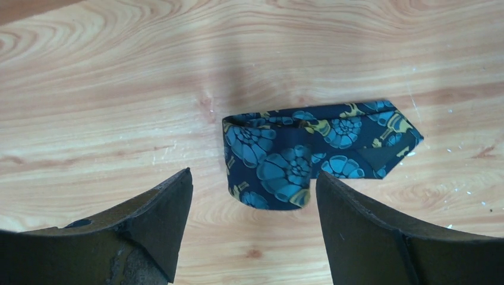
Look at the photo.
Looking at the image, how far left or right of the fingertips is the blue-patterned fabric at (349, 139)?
8.9 centimetres right
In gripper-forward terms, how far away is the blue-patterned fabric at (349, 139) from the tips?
7.7 centimetres
